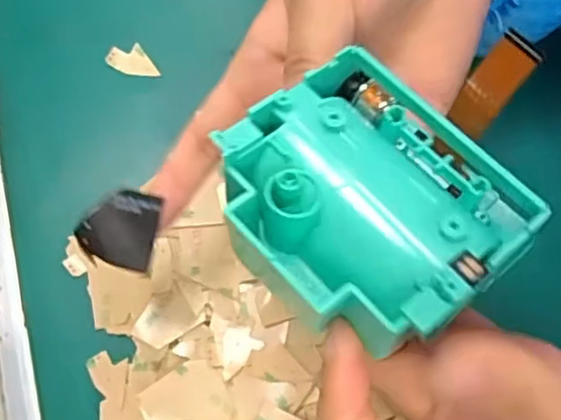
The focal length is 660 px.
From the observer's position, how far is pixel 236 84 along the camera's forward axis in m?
0.23

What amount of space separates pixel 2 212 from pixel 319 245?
0.19m

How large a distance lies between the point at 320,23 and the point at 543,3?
0.10 metres

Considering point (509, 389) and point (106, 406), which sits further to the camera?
point (106, 406)

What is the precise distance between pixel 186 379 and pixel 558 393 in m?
0.16

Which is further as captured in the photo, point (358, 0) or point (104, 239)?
point (104, 239)

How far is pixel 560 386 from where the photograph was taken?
154 millimetres

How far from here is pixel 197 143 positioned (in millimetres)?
240

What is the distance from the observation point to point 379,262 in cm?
16.5

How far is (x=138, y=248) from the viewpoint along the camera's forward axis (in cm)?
24.3

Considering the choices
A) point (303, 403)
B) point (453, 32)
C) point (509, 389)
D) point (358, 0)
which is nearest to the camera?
point (509, 389)

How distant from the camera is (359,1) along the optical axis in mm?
210

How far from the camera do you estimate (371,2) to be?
21.3cm

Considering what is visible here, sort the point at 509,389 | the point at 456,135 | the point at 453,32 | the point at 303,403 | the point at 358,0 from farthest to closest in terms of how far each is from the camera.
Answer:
1. the point at 303,403
2. the point at 453,32
3. the point at 358,0
4. the point at 456,135
5. the point at 509,389

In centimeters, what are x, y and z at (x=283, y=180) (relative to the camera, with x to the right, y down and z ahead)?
(0.1, -0.8, 17.4)

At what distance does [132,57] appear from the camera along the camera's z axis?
0.33 metres

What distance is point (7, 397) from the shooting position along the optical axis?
0.28m

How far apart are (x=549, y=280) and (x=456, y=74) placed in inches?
5.56

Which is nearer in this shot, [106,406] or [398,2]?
[398,2]

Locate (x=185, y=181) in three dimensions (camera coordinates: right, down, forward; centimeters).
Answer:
(-3.4, -1.0, 24.2)

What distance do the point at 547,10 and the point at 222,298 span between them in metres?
0.18

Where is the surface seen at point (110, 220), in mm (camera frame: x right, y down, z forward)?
(-62, 4, 244)

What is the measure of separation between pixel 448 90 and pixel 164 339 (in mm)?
151
